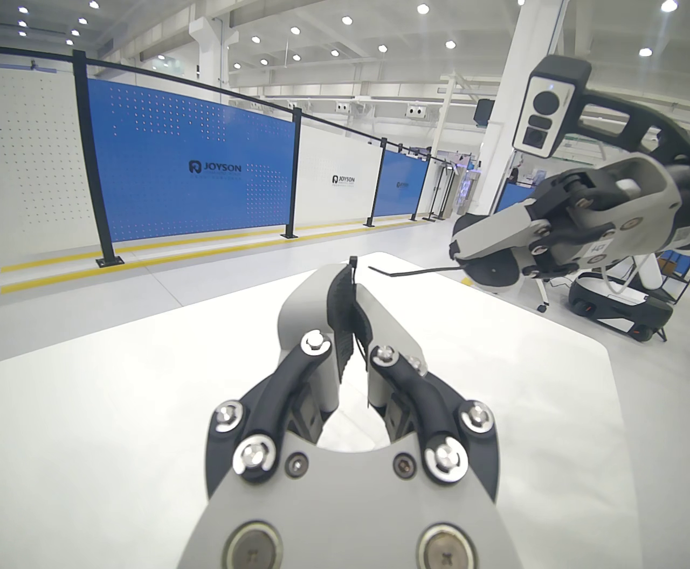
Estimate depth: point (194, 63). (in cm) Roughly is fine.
About 480 centimetres.
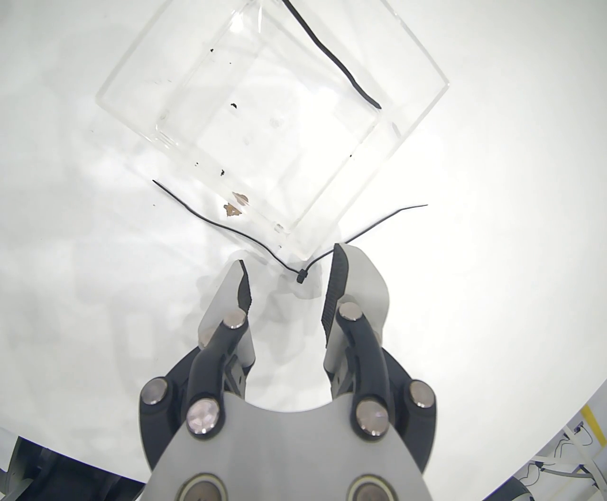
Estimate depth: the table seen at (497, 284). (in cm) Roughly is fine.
About 19 centimetres.
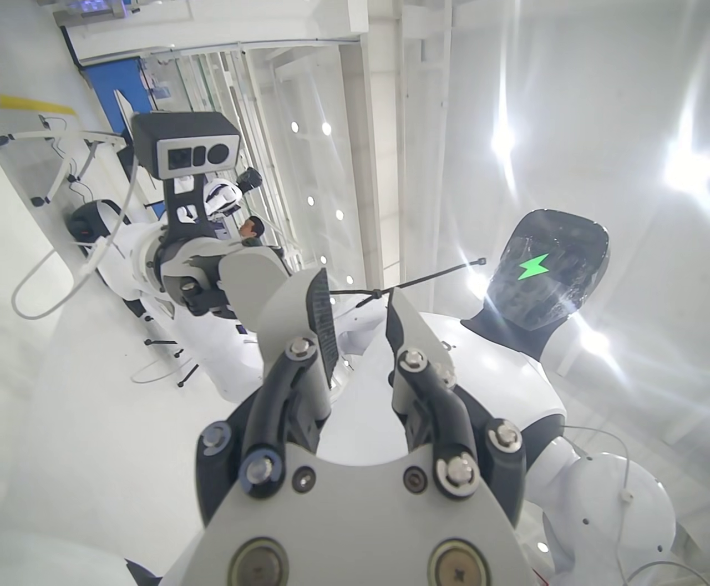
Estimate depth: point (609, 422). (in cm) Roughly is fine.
About 326 centimetres.
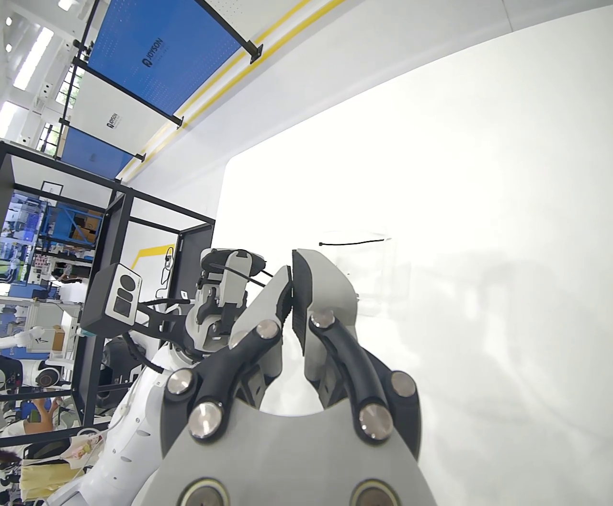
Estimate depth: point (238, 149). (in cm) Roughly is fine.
About 196 centimetres.
